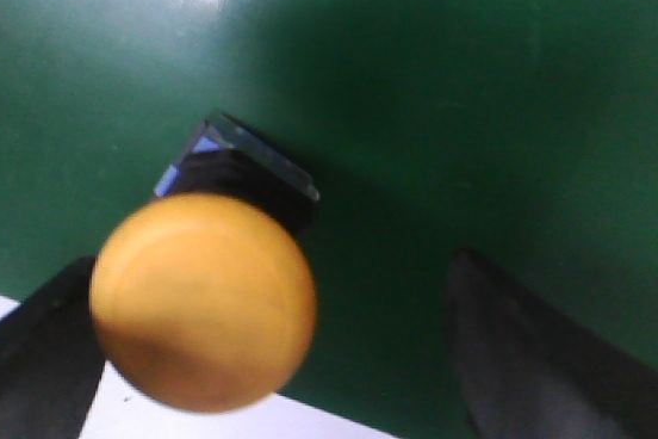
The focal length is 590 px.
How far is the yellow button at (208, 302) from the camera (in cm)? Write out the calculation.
Real size ≈ 3.5 cm
Opposite edges: (91, 302), (315, 302)
Apparent size = 315 − 91 = 224 px
Distance = focal length × real size / apparent size = 590 × 3.5 / 224 = 9.2 cm
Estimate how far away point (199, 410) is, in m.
0.09
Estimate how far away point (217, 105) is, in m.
0.17
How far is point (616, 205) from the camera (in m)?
0.17
